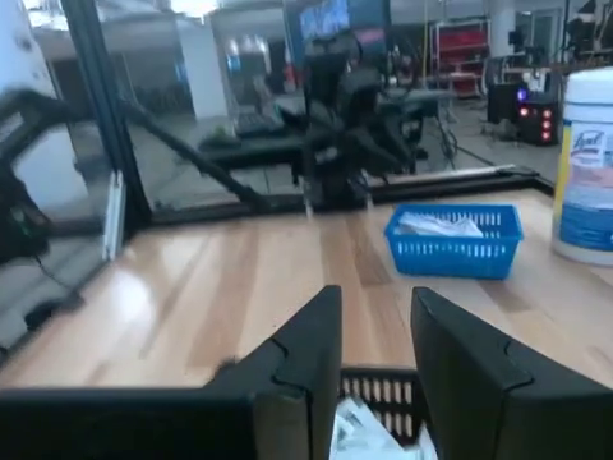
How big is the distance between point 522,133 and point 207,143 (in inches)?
121.19

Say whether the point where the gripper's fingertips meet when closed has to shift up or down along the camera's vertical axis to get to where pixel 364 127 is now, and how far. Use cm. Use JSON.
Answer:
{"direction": "up", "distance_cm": 15.4}

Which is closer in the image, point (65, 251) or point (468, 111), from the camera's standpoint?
point (65, 251)

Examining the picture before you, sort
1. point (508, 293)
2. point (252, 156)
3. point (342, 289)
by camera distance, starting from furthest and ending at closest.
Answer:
point (252, 156)
point (342, 289)
point (508, 293)

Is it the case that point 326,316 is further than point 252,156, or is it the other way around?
point 252,156

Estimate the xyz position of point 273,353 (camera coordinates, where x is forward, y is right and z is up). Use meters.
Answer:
(0.069, -0.005, -0.020)

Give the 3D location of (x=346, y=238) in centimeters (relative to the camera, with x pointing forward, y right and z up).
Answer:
(62.2, 6.1, -1.3)

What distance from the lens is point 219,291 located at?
1.679ft

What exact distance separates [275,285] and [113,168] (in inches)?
15.81

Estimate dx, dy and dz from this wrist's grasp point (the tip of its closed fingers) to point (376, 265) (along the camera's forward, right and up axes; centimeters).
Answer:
(41.9, 7.0, -2.6)

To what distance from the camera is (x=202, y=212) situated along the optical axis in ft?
2.557

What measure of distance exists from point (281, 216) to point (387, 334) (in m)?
0.407

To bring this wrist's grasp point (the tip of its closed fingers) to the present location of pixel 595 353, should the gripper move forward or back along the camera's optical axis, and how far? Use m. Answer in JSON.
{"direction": "forward", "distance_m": 0.217}

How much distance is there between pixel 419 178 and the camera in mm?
800

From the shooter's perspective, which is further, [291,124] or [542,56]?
[542,56]

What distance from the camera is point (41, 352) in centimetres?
43.4

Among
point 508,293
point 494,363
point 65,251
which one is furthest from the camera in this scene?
point 65,251

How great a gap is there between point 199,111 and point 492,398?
10.820 feet

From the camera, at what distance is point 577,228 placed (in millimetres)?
448

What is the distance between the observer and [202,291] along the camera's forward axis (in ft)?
1.697

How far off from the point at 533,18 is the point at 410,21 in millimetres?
1027

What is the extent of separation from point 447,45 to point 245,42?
1.868m

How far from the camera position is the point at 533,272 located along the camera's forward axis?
0.460m

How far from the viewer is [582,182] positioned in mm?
429

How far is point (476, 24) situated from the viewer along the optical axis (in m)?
3.550

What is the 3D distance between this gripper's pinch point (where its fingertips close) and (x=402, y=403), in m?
0.180

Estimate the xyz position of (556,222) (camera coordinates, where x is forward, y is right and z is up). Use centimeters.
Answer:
(48.3, 30.6, 0.9)
